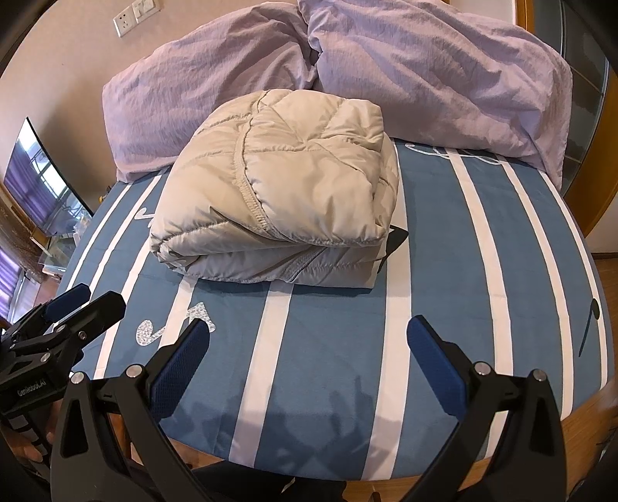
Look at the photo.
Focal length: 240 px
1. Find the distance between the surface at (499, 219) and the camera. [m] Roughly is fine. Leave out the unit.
0.25
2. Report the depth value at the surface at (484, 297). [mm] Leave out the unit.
198
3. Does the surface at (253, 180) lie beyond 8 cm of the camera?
yes
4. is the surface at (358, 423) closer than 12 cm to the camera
no
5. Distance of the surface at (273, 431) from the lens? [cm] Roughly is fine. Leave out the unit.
16
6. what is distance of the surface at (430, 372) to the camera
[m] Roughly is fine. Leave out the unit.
0.08
